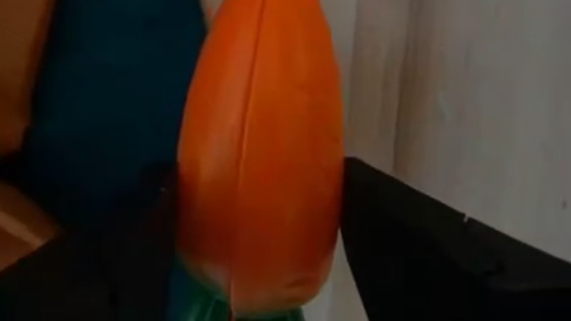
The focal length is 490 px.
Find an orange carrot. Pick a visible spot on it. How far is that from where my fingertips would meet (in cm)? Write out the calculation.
Where the fingertips would meet: pixel (259, 185), depth ≈ 11.0 cm
Orange carrot: pixel (259, 131), depth ≈ 8.7 cm
Ahead = object depth − fingertip depth = 8.7 − 11.0 = -2.3 cm
Right of the fingertips ≈ -0.2 cm
Down from the fingertips ≈ -1.3 cm
Distance = √(ahead² + right² + down²) = √((-2.3)² + (-0.2)² + (-1.3)²) = 2.6 cm
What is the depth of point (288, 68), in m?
0.089
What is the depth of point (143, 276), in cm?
7.3
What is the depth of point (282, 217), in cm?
8.8
